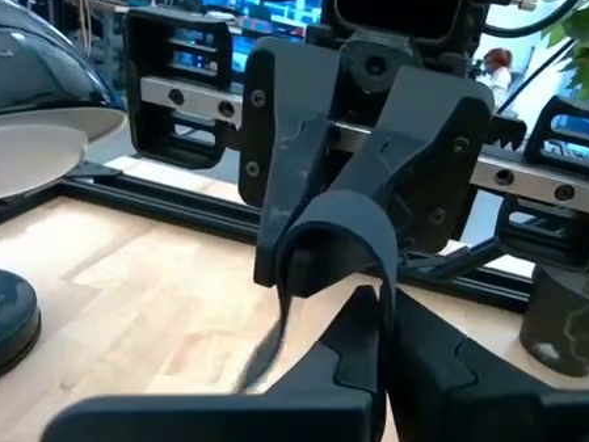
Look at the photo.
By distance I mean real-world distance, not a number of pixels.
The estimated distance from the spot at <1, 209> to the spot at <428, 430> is 56 centimetres.
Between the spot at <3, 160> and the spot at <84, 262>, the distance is 28 centimetres.
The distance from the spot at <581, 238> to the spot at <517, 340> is 38 centimetres.
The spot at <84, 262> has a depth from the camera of 46 centimetres.
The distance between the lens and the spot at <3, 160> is 20 centimetres.
